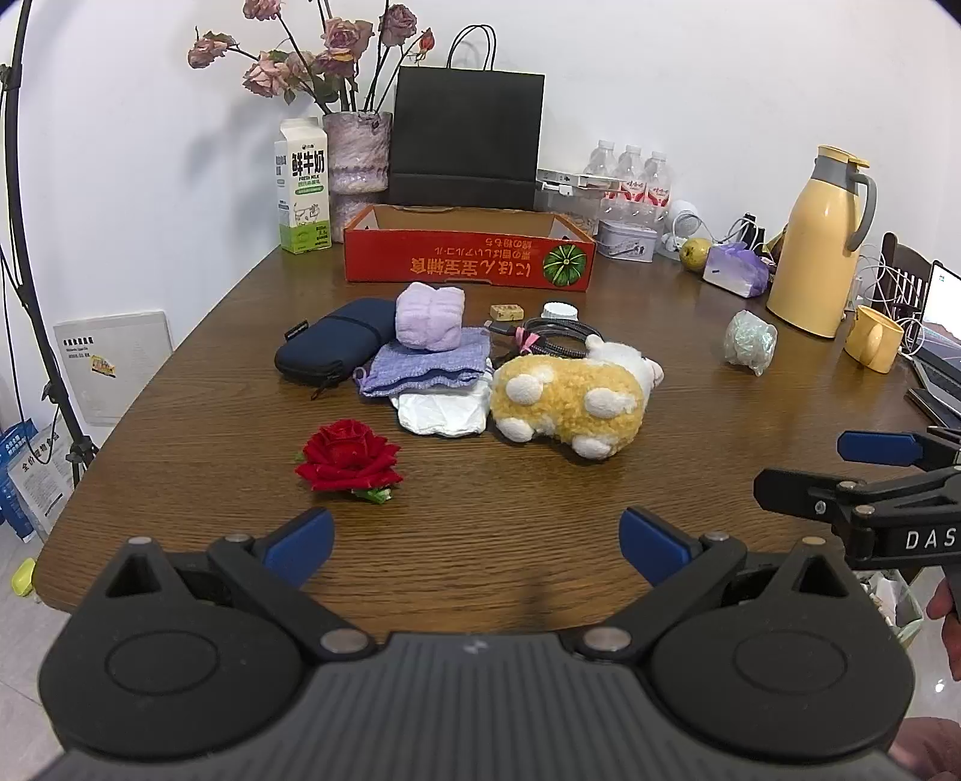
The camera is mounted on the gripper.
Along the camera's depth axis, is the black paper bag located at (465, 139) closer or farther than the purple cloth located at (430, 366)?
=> farther
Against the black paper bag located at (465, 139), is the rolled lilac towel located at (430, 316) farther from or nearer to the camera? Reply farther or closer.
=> closer
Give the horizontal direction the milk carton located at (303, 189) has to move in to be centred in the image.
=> right
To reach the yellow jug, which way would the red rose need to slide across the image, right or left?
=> right
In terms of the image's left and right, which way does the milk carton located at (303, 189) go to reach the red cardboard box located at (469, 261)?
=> right
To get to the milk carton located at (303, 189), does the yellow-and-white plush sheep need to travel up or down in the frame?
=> up
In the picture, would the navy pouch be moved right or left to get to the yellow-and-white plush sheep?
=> right
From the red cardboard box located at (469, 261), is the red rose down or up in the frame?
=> down
